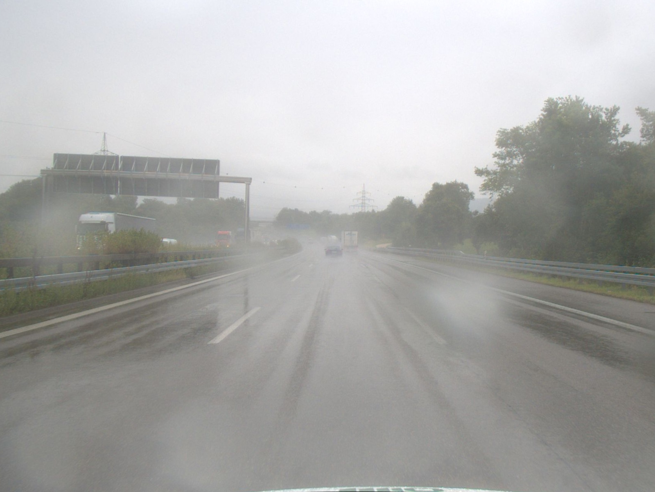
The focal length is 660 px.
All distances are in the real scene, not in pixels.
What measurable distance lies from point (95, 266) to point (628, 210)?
3596cm

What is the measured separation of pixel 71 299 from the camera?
56.1 ft

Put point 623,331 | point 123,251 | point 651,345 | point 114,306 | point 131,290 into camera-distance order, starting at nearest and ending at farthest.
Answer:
point 651,345 → point 623,331 → point 114,306 → point 131,290 → point 123,251

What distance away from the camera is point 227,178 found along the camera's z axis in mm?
66739

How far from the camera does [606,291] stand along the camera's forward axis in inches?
837

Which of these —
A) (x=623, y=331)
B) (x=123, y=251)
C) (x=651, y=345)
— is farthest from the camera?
(x=123, y=251)

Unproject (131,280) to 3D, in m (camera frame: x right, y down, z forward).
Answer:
(-6.22, 1.05, 21.34)

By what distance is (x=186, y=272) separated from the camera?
95.9 ft

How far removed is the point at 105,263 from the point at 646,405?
1711 centimetres

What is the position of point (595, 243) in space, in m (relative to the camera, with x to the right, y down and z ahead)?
(21.81, -0.18, 52.92)

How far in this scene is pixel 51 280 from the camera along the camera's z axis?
51.1ft

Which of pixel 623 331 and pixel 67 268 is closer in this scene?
pixel 623 331

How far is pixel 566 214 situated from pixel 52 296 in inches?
2084

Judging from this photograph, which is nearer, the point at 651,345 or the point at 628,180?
the point at 651,345

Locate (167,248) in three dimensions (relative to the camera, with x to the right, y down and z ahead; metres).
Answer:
(-6.51, 0.09, 27.19)

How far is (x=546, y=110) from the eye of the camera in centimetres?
6555

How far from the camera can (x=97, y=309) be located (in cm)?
1551

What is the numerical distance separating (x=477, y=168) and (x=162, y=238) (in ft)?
166

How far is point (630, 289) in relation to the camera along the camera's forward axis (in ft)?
70.2

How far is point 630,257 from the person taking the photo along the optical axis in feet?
130

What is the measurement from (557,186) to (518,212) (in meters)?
13.2

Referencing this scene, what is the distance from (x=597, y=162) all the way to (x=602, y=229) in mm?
5536

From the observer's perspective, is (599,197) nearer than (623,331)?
No
